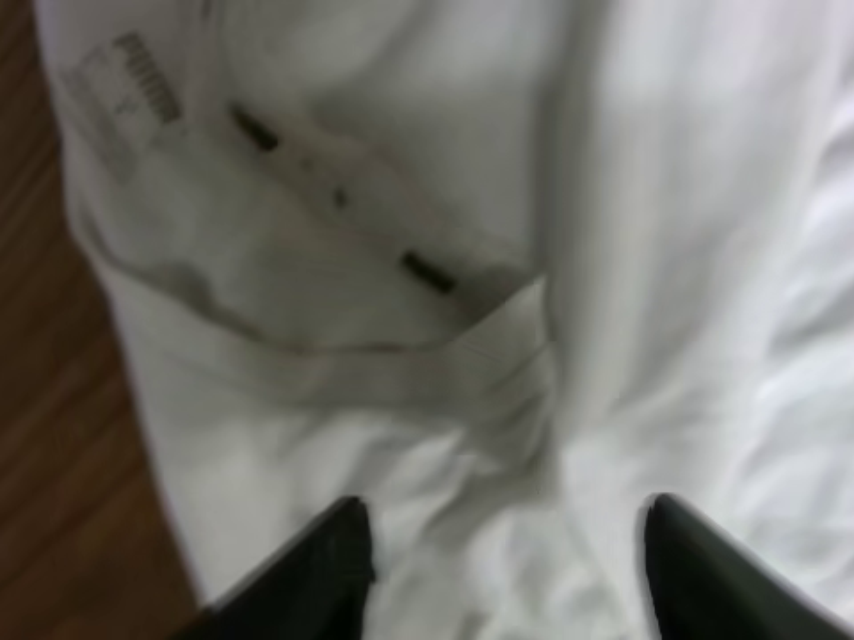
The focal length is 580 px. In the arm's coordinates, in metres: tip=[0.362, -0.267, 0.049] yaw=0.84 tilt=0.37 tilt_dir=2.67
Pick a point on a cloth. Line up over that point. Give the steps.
Cloth: at (595, 255)
Spot straight below the gripper: (527, 429)
Error right in the image ~ 0.016 m
Error up in the image ~ 0.045 m
Image right, in the arm's axes = (cos(yaw), sin(yaw)) = (cos(0.84), sin(0.84)) = (0.667, 0.745)
Image up, in the arm's axes = (-sin(yaw), cos(yaw)) = (-0.745, 0.667)
Move = error right * image right + error up * image up = 0.016 * (0.667, 0.745) + 0.045 * (-0.745, 0.667) = (-0.023, 0.042) m
Goal = tip + move = (0.362, -0.267) + (-0.023, 0.042) = (0.339, -0.225) m
Length of the move = sqrt((-0.023)**2 + 0.042**2) = 0.048 m
Already lined up (within 0.02 m)? 0.048 >= 0.02, so no
